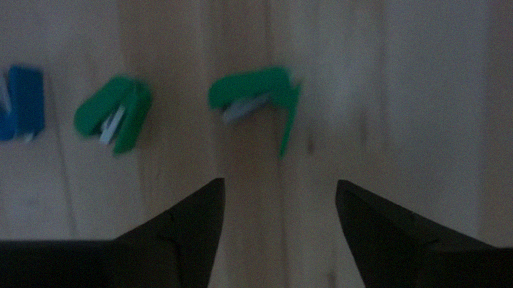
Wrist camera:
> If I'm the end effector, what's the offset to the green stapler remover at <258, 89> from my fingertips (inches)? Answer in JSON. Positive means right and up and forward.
{"right_in": -0.4, "up_in": 1.5, "forward_in": 0.8}
